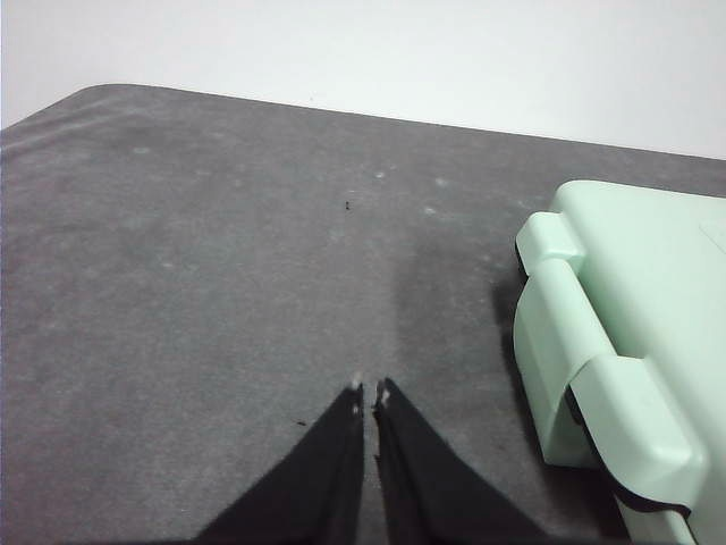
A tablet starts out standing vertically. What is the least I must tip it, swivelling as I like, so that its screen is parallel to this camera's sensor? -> 34 deg
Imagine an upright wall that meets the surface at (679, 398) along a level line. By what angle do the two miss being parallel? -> 48 deg
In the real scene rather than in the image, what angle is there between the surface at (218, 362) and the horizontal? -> 0 deg
